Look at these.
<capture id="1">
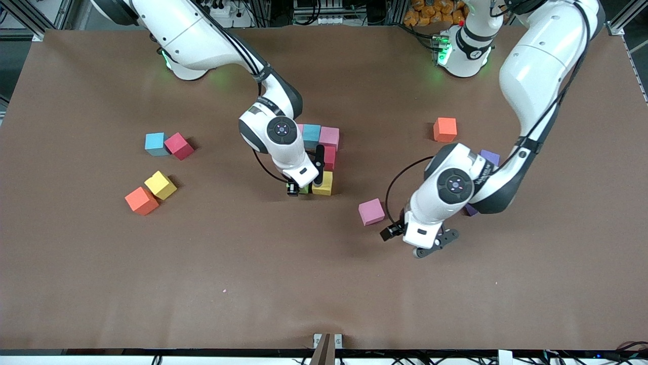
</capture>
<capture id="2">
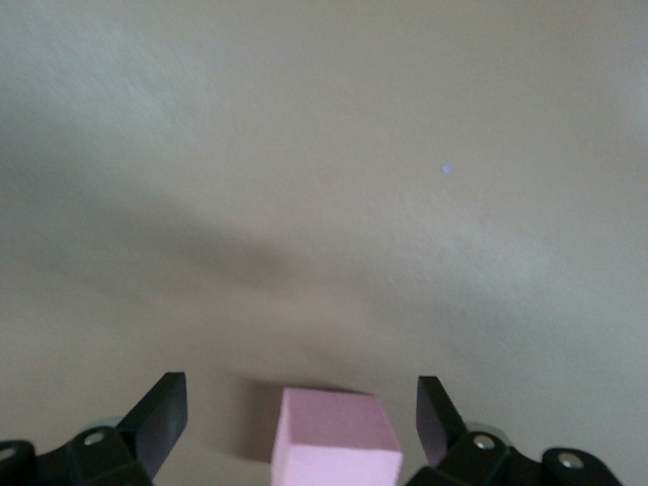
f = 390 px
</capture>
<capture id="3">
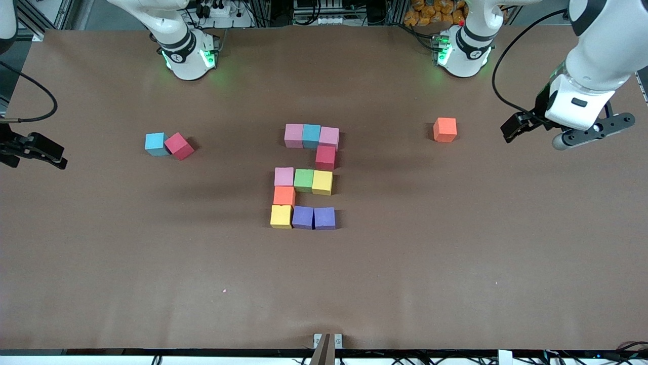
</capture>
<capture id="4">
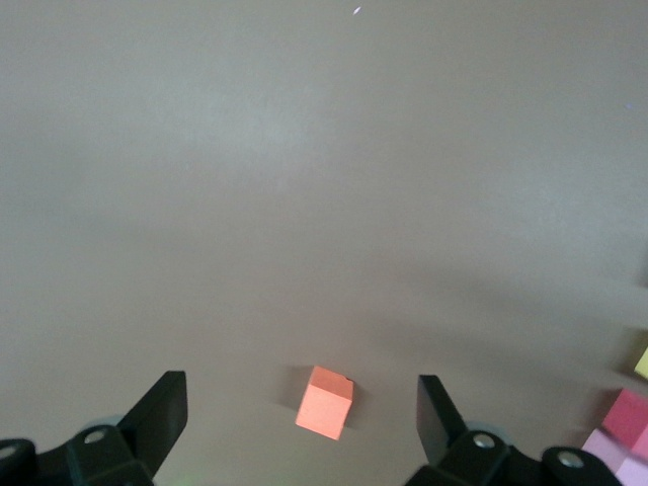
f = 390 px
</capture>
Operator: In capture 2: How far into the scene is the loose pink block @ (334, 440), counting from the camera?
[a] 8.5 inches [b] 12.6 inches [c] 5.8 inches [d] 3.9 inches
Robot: [a] 8.5 inches
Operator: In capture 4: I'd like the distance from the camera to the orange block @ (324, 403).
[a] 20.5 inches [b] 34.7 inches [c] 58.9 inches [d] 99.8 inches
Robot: [a] 20.5 inches
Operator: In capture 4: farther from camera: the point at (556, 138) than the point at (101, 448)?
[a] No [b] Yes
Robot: [b] Yes
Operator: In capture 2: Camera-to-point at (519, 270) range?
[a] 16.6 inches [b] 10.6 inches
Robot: [b] 10.6 inches
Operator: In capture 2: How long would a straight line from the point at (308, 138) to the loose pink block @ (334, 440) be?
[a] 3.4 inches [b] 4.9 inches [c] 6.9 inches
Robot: [c] 6.9 inches
